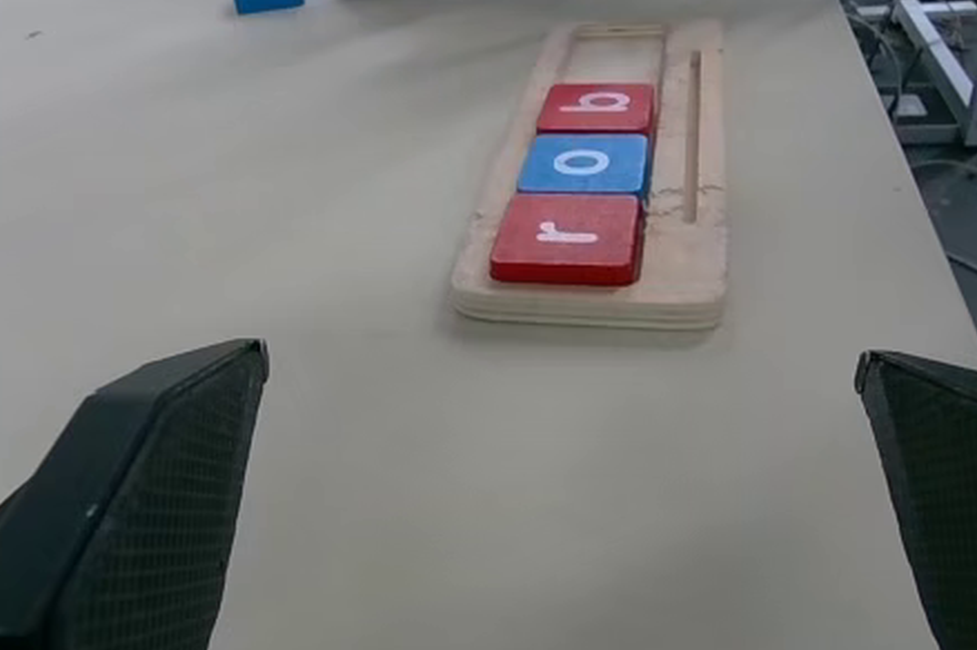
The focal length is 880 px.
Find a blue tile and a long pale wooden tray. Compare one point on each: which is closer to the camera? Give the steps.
Blue tile: at (568, 161), depth ≈ 22.4 cm
Long pale wooden tray: at (682, 288), depth ≈ 18.4 cm
Comparison: 18.4 < 22.4
Closer to the camera: long pale wooden tray
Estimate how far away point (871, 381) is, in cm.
10.0
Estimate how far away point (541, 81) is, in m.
0.28
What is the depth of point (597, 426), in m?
0.17
